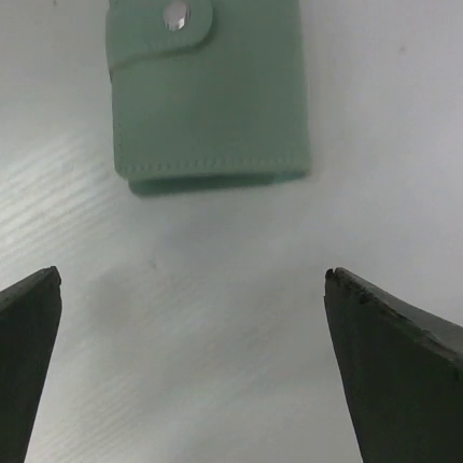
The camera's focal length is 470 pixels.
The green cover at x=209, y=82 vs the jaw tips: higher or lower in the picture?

higher

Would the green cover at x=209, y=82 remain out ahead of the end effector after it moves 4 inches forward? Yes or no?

no

